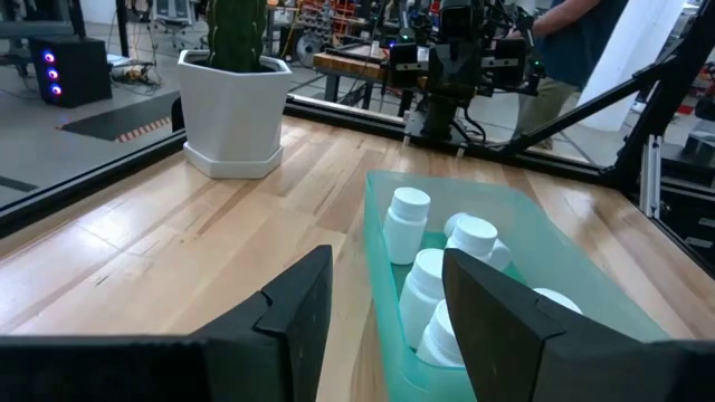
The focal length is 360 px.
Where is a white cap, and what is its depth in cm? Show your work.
Position in the image: (410, 199)
Endpoints: (391, 203), (429, 203)
Apparent size = 429 − 391 = 38 px
Actual size ≈ 3.6 cm
Distance = focal length × actual size / apparent size = 360 × 3.6 / 38 = 34.1 cm
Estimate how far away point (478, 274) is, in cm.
8.7
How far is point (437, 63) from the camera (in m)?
0.510
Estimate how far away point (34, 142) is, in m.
2.294
